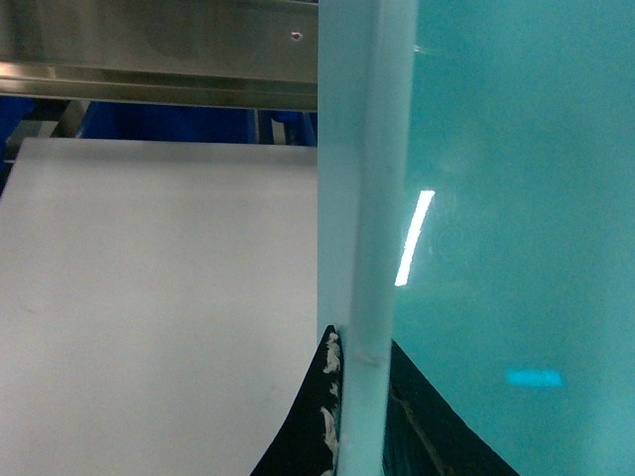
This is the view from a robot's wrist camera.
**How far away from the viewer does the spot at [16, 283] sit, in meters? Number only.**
0.353

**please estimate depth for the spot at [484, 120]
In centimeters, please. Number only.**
15.2

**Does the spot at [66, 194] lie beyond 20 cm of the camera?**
Yes

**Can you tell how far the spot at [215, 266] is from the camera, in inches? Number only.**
15.6

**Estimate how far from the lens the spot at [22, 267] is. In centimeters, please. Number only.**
36.2

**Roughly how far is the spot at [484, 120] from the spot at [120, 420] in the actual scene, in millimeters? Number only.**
325

